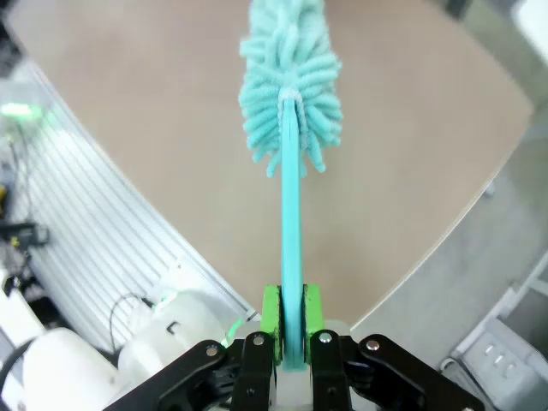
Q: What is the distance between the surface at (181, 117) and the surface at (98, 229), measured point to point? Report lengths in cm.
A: 37.4 cm
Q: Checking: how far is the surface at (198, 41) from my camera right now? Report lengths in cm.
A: 45.8 cm
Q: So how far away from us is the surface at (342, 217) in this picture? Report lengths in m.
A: 0.446 m
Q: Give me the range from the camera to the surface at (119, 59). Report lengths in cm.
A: 47.8 cm
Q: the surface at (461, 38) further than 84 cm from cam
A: nope
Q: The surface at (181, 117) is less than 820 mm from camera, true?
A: yep
